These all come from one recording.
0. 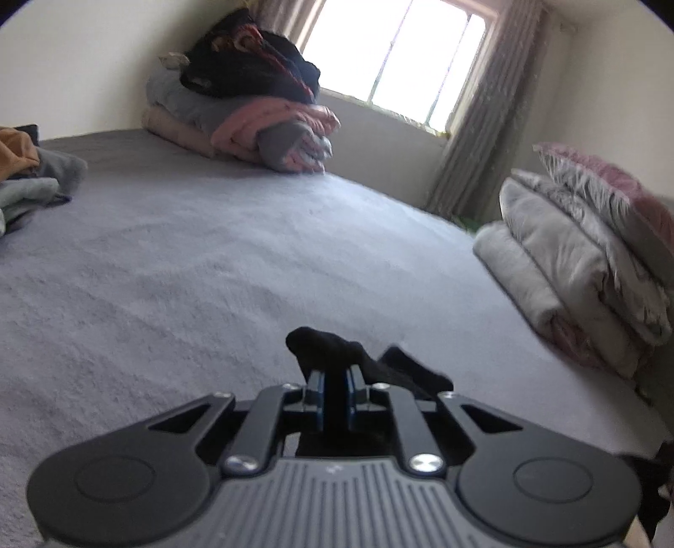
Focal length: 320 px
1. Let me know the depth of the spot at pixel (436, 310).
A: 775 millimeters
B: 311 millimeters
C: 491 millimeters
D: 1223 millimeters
C
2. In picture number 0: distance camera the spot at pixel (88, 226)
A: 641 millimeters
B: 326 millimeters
B
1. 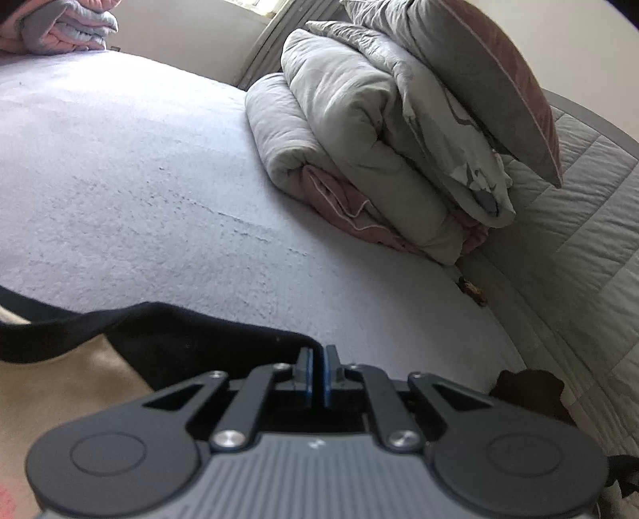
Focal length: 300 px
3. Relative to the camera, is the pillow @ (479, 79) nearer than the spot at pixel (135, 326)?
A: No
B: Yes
A
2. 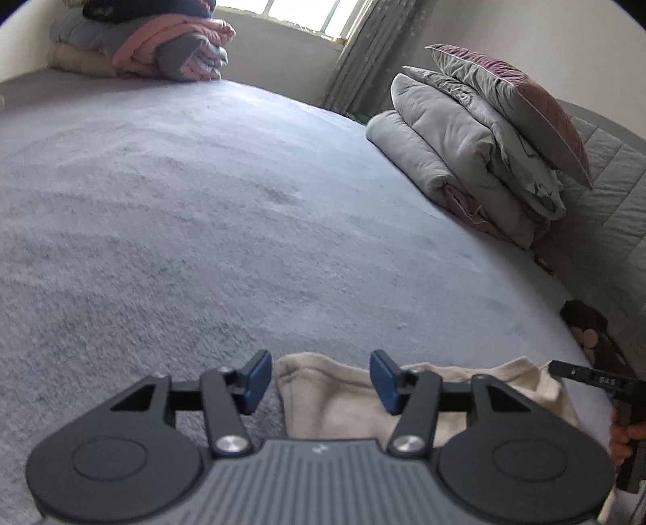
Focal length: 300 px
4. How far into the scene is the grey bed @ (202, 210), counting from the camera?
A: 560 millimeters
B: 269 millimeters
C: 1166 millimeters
B
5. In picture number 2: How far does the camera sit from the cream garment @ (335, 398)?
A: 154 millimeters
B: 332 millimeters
A
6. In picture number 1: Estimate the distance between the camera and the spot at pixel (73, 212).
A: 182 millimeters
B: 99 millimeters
A
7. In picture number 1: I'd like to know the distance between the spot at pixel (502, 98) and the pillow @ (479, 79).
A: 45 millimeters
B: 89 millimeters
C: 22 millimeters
A
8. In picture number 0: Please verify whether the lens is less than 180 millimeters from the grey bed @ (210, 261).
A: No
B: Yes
A
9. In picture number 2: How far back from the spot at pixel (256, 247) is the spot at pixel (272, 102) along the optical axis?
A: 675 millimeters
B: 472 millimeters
A
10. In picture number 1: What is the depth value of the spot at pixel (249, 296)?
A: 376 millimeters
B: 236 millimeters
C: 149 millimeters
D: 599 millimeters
B
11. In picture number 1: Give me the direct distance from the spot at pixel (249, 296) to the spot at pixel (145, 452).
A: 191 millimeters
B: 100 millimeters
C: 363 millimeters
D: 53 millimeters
A
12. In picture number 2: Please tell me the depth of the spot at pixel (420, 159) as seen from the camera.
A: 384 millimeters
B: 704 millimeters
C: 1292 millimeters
B
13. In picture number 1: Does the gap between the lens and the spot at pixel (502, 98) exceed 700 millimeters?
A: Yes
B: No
B
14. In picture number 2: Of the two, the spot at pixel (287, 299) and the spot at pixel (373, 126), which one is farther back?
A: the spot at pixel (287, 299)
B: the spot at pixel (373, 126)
B
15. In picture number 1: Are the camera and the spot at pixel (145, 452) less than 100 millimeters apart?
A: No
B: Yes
B
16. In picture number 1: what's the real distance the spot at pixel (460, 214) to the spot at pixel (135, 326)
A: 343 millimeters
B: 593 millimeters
B
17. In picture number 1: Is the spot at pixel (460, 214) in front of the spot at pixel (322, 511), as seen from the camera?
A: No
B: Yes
A
